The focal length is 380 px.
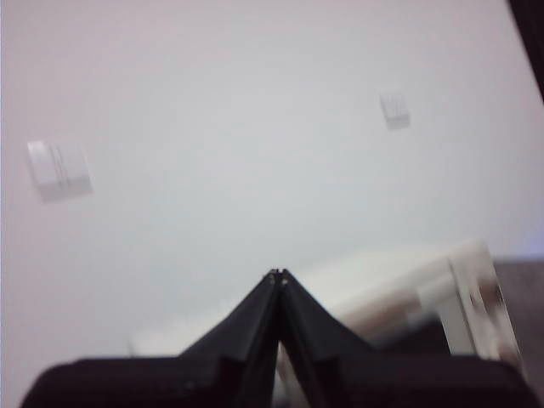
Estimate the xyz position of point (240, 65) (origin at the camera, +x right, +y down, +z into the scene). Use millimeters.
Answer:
(-81, -303, 840)

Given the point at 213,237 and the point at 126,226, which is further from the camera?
the point at 213,237

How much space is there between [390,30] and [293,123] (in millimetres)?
435

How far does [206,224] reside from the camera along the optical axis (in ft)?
2.513

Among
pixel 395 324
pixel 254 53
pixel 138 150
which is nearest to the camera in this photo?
pixel 395 324

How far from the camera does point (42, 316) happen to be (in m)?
0.628

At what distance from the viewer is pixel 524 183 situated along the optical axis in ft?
4.111

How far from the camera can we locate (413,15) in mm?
1104

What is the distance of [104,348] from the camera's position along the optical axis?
2.165 ft

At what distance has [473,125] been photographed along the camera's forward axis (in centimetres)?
116.8

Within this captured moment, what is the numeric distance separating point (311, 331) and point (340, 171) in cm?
85.7

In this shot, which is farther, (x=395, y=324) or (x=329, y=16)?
(x=329, y=16)

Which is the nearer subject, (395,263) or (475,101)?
(395,263)

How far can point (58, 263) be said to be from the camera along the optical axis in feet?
2.127

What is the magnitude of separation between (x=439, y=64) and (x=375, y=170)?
42.6 centimetres

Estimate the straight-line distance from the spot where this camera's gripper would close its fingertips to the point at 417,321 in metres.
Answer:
0.298

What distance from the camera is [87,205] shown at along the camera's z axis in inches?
26.74

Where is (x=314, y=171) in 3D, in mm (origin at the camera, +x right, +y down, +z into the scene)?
(85, -77, 894)

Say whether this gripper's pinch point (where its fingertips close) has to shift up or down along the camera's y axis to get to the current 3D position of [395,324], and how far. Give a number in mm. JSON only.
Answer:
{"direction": "down", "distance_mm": 82}

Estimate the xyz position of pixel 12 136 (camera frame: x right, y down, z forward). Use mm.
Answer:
(-439, -113, 640)

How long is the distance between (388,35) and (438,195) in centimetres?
45.9

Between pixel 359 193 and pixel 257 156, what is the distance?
28.1 centimetres

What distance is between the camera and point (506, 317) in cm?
43.2

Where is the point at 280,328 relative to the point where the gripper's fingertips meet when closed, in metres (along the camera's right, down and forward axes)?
(0.000, 0.007, -0.008)

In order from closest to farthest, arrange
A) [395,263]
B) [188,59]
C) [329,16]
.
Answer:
1. [395,263]
2. [188,59]
3. [329,16]

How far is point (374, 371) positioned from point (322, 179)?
0.854 m

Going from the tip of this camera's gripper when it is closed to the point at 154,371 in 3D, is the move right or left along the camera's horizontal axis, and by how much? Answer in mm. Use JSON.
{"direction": "left", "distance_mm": 19}
